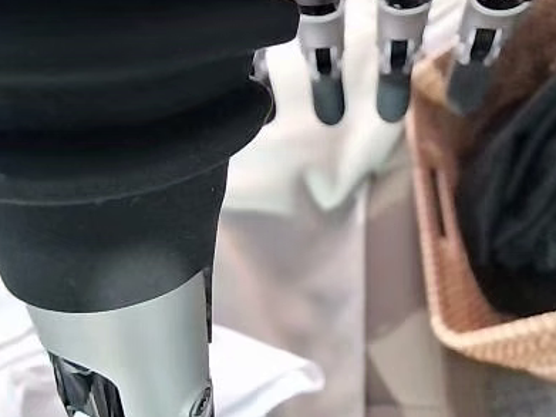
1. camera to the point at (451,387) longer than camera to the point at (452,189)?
nope
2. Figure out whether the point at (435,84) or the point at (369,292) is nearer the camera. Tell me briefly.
Closer: the point at (369,292)
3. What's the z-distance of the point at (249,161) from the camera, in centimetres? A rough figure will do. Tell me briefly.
Somewhere near 41 cm.
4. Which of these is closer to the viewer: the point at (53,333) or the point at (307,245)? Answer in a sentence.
The point at (53,333) is in front.
